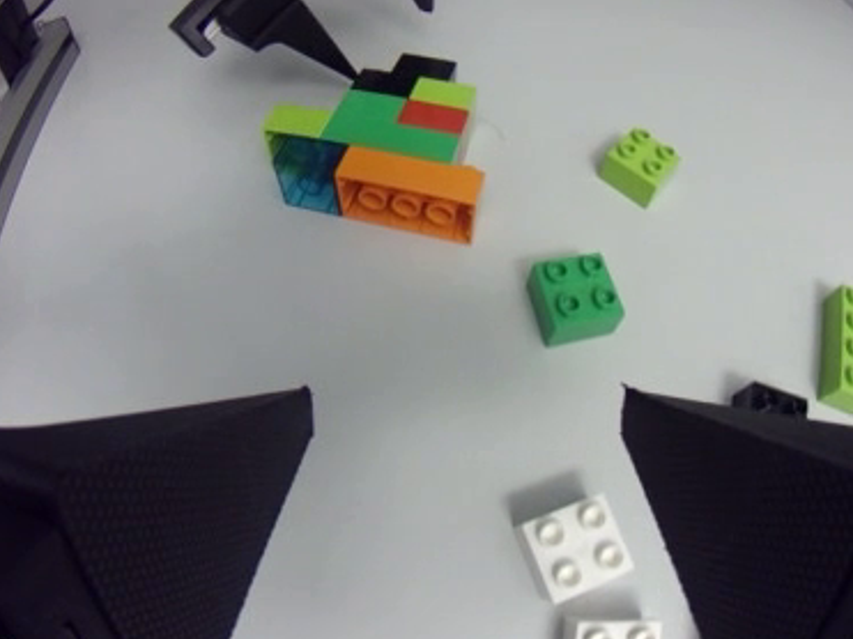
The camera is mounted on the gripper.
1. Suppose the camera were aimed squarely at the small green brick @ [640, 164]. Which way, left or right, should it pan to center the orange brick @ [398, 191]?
Left.
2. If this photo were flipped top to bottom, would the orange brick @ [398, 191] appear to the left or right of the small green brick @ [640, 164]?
Left.
